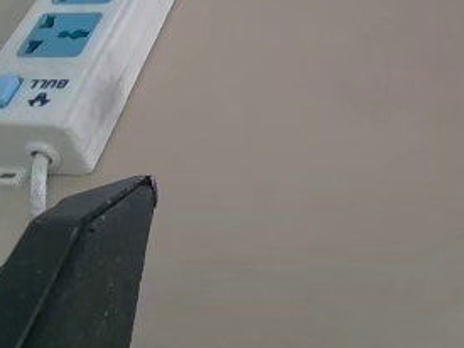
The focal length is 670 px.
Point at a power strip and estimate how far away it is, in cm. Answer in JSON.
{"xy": [49, 97], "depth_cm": 27.7}
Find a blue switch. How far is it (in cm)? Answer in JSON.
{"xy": [5, 87], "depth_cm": 28.2}
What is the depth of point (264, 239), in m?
0.261
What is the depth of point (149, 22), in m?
0.340
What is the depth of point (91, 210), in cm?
8.0
